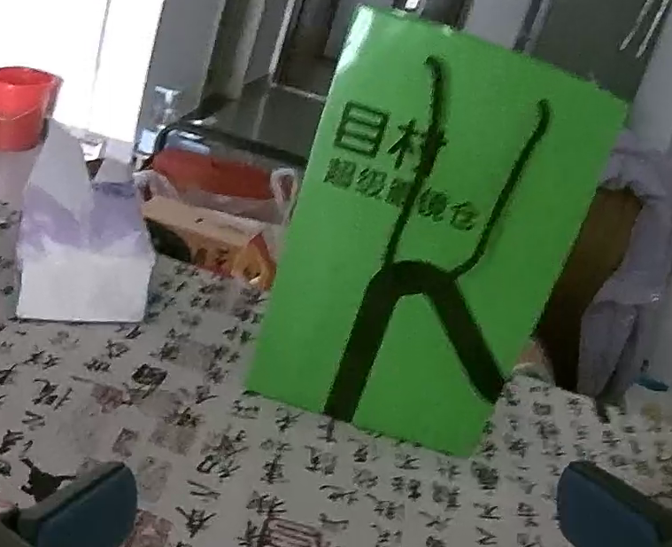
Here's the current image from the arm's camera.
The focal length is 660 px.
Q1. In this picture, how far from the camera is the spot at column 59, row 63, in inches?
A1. Looks like 105.6 inches.

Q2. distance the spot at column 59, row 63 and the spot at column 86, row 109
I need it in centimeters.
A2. About 25.1 centimeters, straight-line.

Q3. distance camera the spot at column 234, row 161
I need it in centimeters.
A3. It's 146.4 centimeters away.

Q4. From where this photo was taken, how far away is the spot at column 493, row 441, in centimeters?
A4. 51.0 centimeters.

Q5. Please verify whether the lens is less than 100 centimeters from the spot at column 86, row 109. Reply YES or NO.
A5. NO

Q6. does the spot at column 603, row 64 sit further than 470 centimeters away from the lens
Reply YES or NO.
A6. NO

